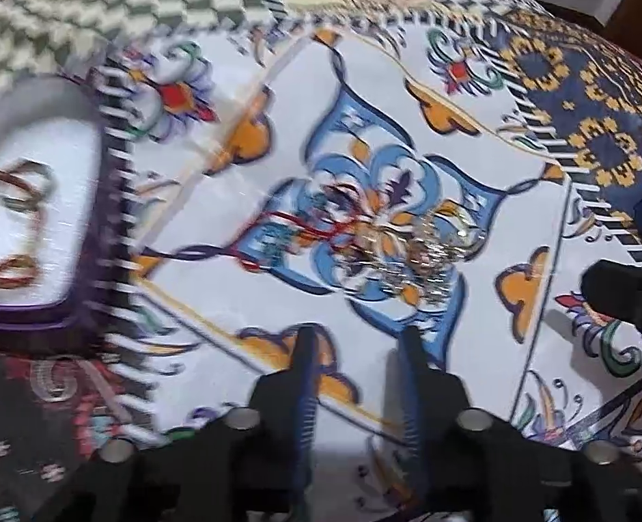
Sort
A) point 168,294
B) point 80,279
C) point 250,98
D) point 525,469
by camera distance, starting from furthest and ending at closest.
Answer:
point 250,98 > point 168,294 > point 80,279 > point 525,469

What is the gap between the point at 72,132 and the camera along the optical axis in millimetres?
128

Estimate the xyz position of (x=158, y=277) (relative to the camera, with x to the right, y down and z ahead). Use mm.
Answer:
(-56, 6, 137)

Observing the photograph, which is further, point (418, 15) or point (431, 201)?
point (418, 15)

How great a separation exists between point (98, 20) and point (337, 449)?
215 millimetres

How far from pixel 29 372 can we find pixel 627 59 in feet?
1.23

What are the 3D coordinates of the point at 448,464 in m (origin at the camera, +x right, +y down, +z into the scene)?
(0.023, 0.039, 0.070)

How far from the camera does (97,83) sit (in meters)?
0.16

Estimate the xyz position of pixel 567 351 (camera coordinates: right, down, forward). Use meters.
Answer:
(0.089, 0.035, 0.132)

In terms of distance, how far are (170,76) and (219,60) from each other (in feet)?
0.07

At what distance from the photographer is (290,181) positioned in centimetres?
16.0

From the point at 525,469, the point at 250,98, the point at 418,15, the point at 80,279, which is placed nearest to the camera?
the point at 525,469

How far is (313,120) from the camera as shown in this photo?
164 mm

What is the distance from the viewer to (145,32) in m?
0.16

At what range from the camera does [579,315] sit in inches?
5.38

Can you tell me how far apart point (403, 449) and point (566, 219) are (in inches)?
4.70

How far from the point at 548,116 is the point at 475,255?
0.10 metres

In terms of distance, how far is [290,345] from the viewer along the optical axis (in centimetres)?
13.3

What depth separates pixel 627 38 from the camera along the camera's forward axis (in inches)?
56.56

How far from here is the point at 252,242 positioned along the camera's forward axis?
0.15 m

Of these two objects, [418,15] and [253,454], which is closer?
[253,454]

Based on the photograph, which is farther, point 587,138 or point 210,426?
point 587,138

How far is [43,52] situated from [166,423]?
18.6 centimetres
